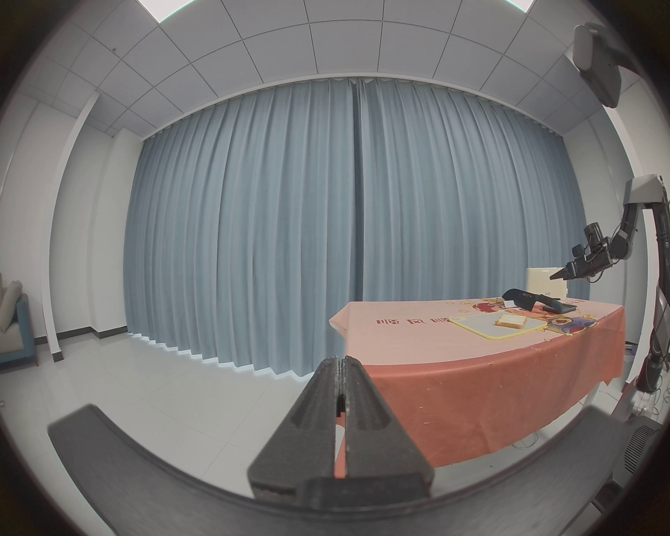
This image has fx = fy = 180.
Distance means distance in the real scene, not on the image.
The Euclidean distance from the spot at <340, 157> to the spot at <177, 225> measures 5.4 feet.
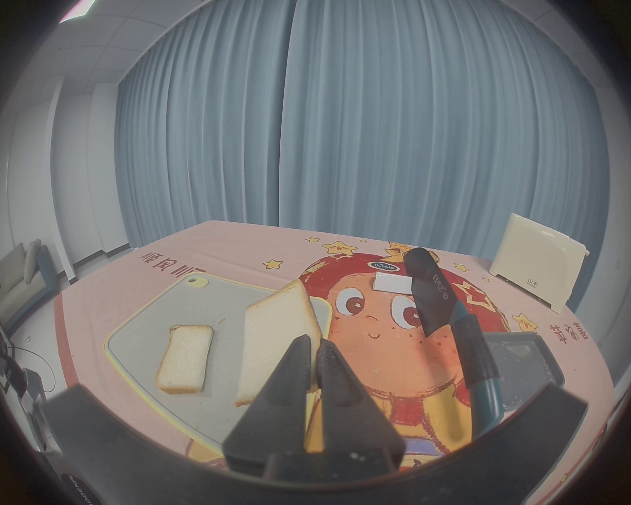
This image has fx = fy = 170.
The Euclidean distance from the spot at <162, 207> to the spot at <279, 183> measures 4.5 feet.
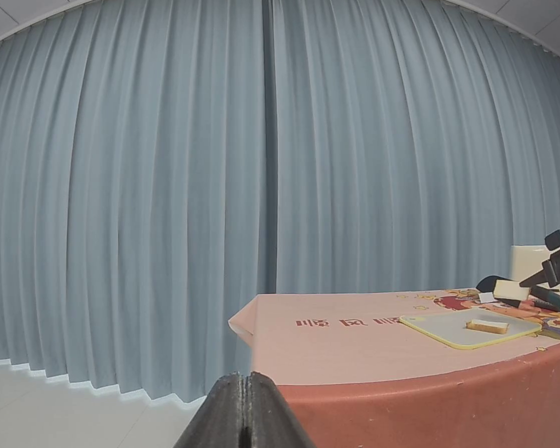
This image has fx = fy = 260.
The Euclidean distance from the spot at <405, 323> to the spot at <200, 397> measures 4.1 feet.
